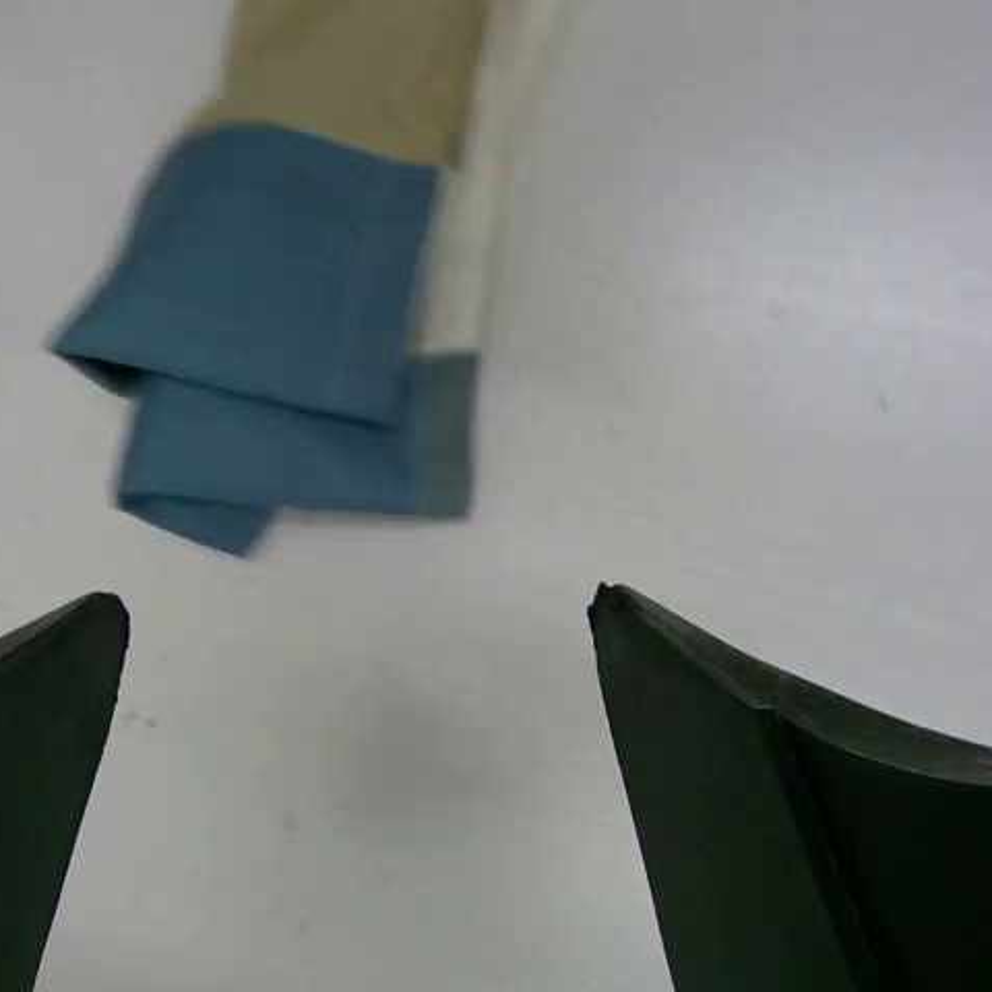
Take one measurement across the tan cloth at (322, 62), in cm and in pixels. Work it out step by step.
Actual size ≈ 9.5 cm
Edges: (230, 48), (473, 85)
Size in pixels = sqrt((473 - 230)^2 + (85 - 48)^2) = 246 px
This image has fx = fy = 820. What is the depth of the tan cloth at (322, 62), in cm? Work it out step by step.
Depth = focal length * actual size / size in pixels = 820 * 9.5 / 246 = 31.7 cm
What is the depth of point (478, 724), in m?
0.318
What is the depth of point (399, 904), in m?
0.333
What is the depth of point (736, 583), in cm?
28.4
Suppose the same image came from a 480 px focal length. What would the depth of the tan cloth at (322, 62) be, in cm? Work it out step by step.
Depth = focal length * actual size / size in pixels = 480 * 9.5 / 246 = 18.5 cm
